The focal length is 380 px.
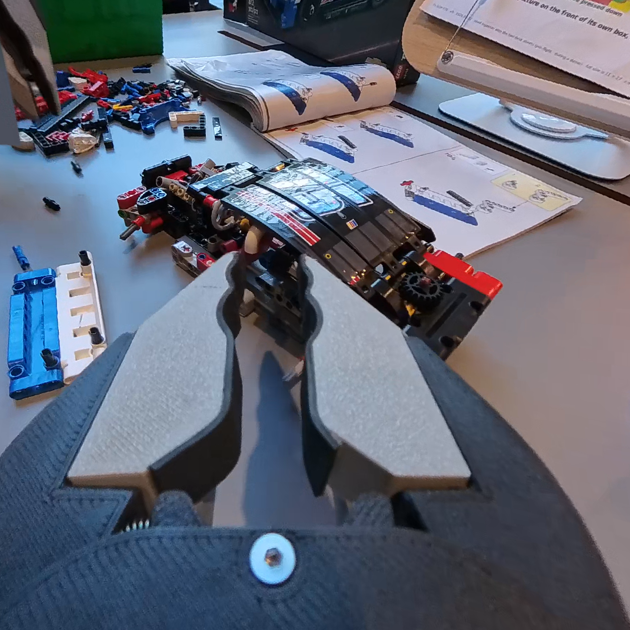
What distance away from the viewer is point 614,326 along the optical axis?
27.6 cm

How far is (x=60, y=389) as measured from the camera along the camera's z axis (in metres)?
0.182

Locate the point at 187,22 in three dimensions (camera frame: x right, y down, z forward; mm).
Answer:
(-252, -575, 694)

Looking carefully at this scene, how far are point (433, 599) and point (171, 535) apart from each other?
3.4 cm

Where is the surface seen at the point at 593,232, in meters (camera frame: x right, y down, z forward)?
(0.232, -0.071, 0.352)

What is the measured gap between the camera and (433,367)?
0.091 meters

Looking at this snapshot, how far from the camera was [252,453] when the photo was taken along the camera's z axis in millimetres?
180

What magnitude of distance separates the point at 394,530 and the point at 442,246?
0.910 feet

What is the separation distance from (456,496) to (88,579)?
0.054m

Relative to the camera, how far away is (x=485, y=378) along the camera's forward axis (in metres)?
0.231

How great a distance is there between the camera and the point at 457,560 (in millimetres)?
54

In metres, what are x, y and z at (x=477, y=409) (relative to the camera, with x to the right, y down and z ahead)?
(0.031, 0.018, 0.081)

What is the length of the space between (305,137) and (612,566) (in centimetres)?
39.0

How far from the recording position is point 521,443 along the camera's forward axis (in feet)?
0.249

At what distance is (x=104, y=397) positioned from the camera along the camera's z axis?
0.242 ft

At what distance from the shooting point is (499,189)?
14.86 inches
